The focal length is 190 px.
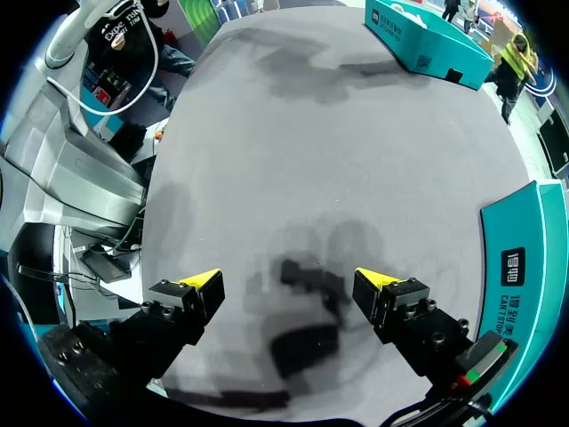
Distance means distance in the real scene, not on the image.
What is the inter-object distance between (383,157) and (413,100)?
182 millimetres

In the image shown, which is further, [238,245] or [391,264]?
[238,245]

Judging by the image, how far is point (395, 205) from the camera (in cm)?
23.2

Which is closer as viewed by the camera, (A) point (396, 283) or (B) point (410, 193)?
(A) point (396, 283)

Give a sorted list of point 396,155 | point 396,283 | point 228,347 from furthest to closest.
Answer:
1. point 396,155
2. point 228,347
3. point 396,283

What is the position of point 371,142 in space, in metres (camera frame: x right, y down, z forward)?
(0.130, -0.097, 0.265)

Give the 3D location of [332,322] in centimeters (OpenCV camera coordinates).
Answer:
(5.7, 15.1, 20.2)

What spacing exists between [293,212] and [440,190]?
0.235 metres

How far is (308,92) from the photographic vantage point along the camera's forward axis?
31.5cm

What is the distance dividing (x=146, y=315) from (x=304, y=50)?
22.15 inches

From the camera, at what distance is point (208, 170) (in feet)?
0.972

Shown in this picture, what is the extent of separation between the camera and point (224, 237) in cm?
25.7

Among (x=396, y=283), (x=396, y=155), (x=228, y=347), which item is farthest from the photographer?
(x=396, y=155)

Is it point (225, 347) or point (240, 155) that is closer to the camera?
point (225, 347)

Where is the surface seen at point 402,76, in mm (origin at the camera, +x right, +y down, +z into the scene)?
(266, -300, 303)

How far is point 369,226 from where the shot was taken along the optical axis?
23.1 cm

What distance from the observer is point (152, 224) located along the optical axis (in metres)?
0.287

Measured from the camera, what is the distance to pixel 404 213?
227mm

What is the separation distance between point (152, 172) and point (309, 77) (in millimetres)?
391

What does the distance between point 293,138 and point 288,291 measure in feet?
0.741

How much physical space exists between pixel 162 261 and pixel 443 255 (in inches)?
17.67

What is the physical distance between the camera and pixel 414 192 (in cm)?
23.2

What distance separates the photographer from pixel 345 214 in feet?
0.789
